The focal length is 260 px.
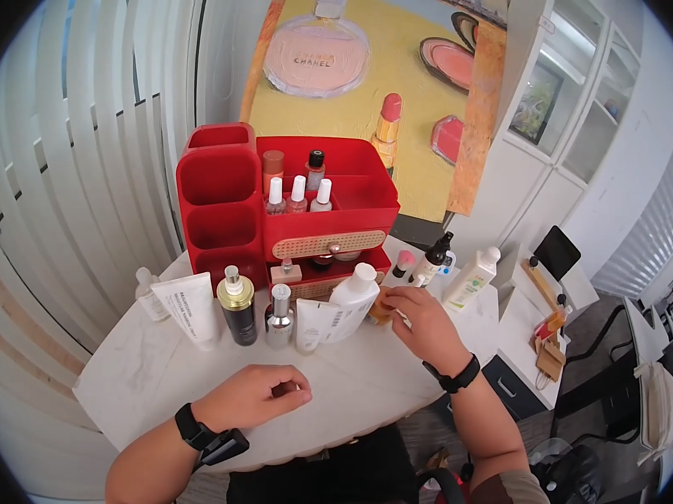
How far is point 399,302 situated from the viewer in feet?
1.25

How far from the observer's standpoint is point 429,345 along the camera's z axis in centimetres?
32.1

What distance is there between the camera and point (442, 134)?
34.48 inches

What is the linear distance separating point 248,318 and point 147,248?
59.0cm

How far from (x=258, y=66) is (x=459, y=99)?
79.9 cm

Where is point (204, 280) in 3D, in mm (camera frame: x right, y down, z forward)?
(-149, 31, 264)

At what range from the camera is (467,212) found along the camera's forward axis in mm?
1056

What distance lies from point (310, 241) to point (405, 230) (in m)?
0.58

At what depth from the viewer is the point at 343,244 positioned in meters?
0.42

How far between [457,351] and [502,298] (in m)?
0.91

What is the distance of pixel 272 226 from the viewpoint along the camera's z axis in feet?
1.16

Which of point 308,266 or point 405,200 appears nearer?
point 308,266

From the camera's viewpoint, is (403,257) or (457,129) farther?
(457,129)

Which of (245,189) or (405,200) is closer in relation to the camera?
(245,189)

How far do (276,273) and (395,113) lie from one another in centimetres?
76.8

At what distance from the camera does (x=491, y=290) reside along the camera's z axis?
0.59 m

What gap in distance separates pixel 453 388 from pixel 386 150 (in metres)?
0.80

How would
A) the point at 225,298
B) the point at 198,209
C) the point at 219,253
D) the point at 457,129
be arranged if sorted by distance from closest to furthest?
the point at 225,298
the point at 198,209
the point at 219,253
the point at 457,129

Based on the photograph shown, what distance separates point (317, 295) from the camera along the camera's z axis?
43.2 centimetres

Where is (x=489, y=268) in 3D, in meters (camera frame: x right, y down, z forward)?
(0.294, 0.030, 0.432)

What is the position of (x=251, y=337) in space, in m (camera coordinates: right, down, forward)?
(-0.128, 0.128, 0.358)

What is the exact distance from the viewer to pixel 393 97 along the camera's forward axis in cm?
81.5

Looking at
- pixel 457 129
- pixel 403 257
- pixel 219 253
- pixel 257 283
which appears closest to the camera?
pixel 219 253
